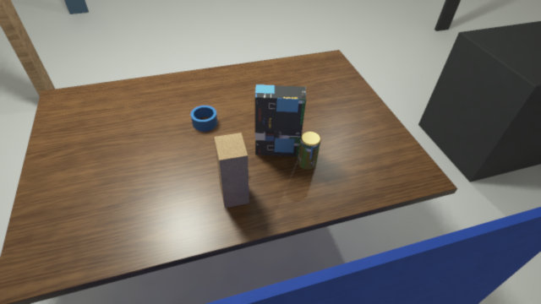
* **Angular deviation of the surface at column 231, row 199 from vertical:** 0 degrees
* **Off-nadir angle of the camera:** 44 degrees
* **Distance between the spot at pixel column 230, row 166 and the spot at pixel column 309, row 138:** 307 mm
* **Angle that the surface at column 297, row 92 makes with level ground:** 0 degrees
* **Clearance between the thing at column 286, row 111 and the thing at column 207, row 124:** 177 mm
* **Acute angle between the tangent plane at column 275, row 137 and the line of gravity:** 0 degrees
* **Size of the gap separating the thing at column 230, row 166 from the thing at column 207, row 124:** 271 mm
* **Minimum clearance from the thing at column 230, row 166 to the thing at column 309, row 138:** 201 mm
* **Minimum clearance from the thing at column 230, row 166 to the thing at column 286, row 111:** 125 mm
